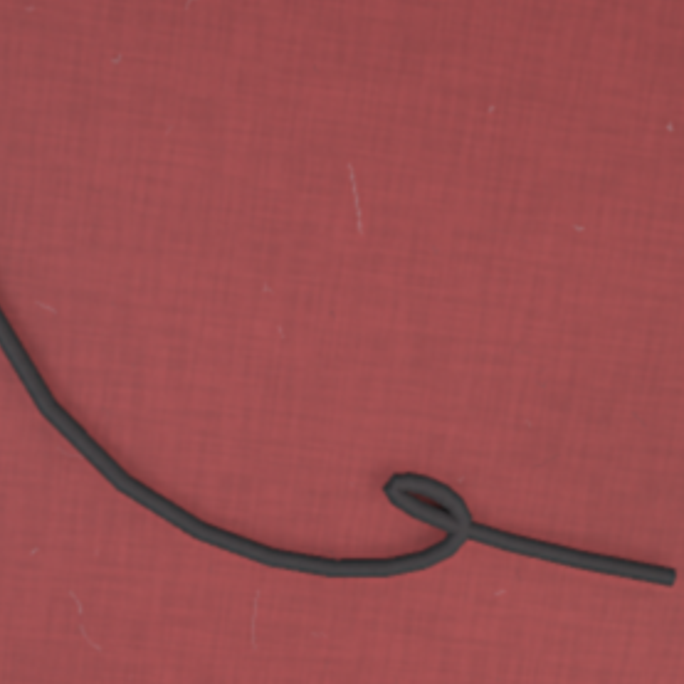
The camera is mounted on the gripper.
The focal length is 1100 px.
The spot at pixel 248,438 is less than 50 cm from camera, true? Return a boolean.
true
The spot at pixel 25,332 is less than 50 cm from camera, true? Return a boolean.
true
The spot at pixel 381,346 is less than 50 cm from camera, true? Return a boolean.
true
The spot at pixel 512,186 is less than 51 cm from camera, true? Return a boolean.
true
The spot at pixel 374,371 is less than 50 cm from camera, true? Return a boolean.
true
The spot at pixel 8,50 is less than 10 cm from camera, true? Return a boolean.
false
